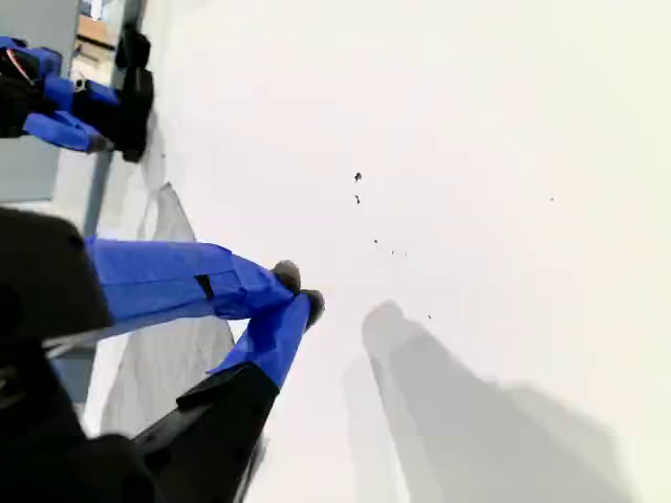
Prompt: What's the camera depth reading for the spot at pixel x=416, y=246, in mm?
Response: In this image, the depth of the spot at pixel x=416, y=246 is roughly 134 mm.

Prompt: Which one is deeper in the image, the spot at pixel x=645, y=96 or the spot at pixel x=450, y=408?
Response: When the spot at pixel x=450, y=408 and the spot at pixel x=645, y=96 are compared by camera distance, the farther is the spot at pixel x=450, y=408.

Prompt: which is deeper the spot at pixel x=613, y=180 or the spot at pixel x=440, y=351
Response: In this photo, of the spot at pixel x=613, y=180 and the spot at pixel x=440, y=351, the more distant one is the spot at pixel x=440, y=351.

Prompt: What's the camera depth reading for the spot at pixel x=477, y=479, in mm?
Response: Looking through the camera, the spot at pixel x=477, y=479 is about 111 mm away.

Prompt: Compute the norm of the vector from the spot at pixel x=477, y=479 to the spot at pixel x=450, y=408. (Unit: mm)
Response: Taking depth into account, the spot at pixel x=477, y=479 and the spot at pixel x=450, y=408 are 17 mm apart.

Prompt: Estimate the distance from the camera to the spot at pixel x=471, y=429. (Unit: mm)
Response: Looking through the camera, the spot at pixel x=471, y=429 is about 114 mm away.

